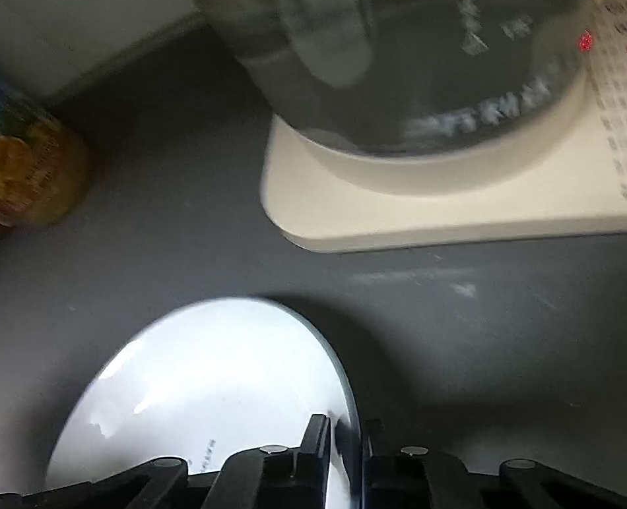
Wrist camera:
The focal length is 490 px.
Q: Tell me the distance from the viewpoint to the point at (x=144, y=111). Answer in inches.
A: 13.6 inches
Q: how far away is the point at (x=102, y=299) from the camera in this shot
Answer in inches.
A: 11.2 inches
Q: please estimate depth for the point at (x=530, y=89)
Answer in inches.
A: 5.6 inches
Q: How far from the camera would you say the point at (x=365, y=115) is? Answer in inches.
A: 6.3 inches
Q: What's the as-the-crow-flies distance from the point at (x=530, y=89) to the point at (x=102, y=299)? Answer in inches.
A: 10.1 inches
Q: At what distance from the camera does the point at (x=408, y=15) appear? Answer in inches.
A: 4.6 inches
